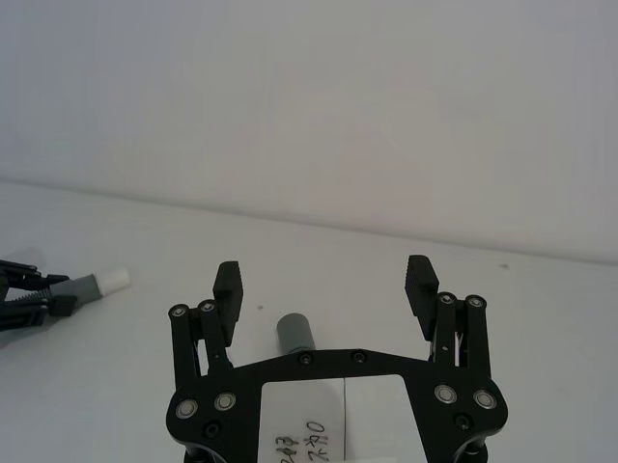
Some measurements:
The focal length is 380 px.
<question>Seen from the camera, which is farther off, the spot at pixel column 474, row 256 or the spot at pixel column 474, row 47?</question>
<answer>the spot at pixel column 474, row 256</answer>
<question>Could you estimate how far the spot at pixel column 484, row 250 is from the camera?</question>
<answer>43.6 cm</answer>
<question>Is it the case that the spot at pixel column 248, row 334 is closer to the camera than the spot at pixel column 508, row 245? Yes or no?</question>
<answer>yes</answer>
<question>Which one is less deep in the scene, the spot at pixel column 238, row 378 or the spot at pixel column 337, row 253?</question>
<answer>the spot at pixel column 238, row 378</answer>
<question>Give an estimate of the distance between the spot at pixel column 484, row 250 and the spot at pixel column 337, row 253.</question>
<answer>17.2 cm</answer>
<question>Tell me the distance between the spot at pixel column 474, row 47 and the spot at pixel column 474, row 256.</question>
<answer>21.5 cm</answer>
